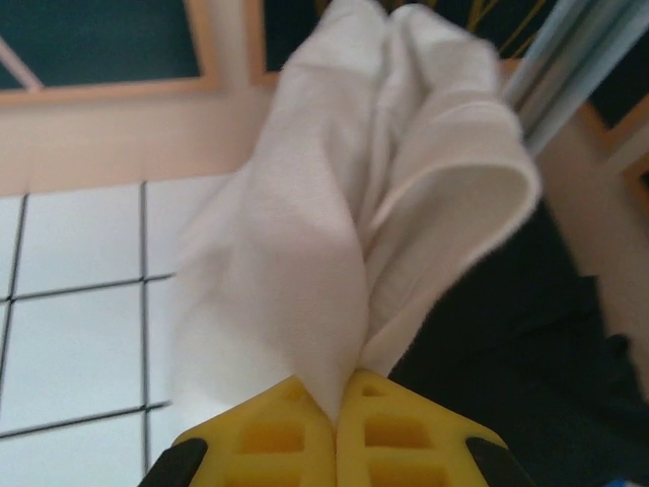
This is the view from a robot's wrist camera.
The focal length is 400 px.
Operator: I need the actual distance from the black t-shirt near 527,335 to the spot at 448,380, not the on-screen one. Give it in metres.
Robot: I get 0.065 metres.
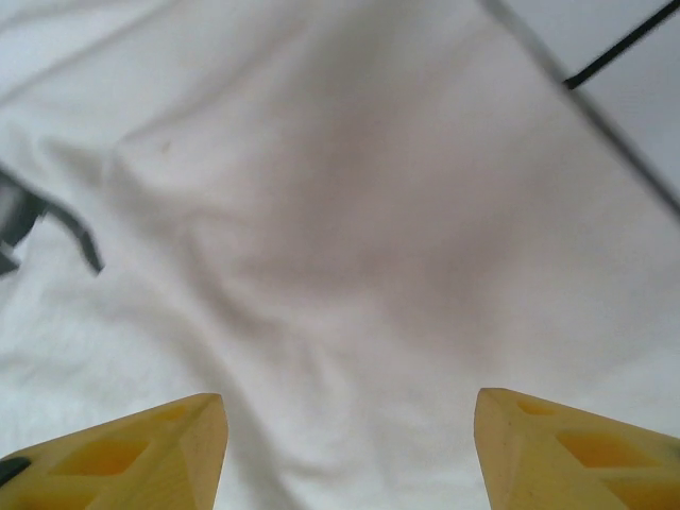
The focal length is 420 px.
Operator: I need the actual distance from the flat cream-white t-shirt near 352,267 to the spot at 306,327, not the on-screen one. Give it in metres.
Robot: I get 0.030 metres.
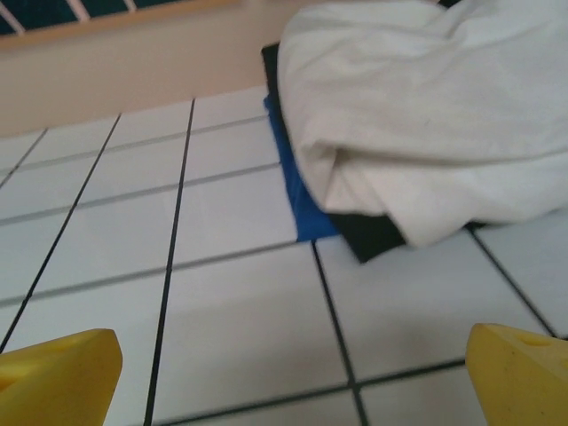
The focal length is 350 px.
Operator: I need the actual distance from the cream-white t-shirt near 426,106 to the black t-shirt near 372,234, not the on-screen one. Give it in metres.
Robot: I get 0.078 metres.
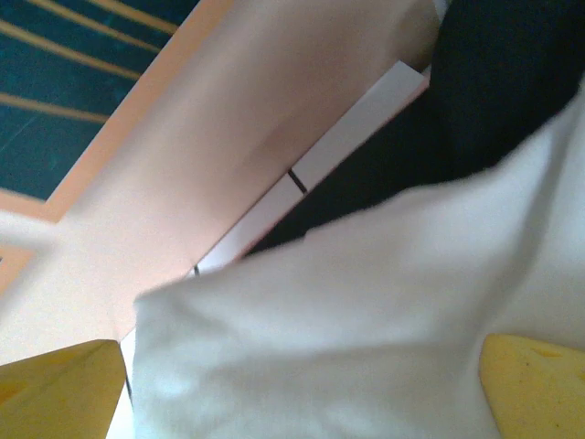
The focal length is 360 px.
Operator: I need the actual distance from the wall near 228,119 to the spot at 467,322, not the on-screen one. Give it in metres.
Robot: I get 0.147 metres.
